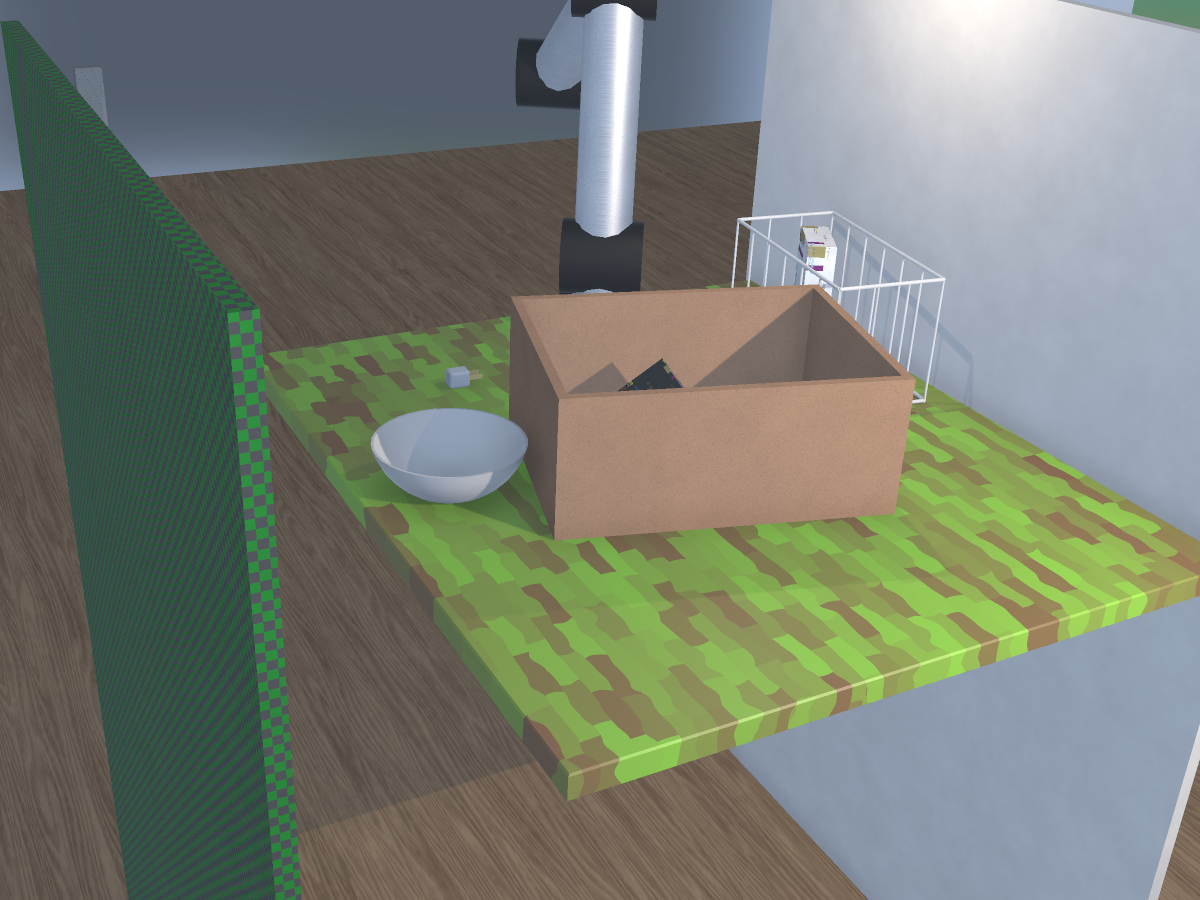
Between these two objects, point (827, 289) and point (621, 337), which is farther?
point (827, 289)

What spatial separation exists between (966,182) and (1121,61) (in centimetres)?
28.7

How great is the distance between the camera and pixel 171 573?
1.242 m

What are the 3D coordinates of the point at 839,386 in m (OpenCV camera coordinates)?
(0.260, -0.069, 1.524)

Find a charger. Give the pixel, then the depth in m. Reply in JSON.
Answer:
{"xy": [460, 377], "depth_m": 1.867}

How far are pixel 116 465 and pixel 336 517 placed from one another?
1.950m

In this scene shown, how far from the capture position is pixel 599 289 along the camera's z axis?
2.036m

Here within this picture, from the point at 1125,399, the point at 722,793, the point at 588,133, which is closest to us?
the point at 1125,399

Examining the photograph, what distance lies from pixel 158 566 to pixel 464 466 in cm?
44.9

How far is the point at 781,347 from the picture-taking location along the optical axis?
1818mm

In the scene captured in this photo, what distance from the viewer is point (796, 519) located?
1.592m

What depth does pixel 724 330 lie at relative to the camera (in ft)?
5.868

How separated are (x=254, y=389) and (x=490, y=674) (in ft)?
1.655

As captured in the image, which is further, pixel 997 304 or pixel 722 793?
pixel 722 793

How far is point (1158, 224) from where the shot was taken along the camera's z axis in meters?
1.563

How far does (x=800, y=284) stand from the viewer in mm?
1860

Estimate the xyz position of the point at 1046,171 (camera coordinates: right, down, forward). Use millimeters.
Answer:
(539, -336, 1695)

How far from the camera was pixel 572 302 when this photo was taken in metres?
1.724
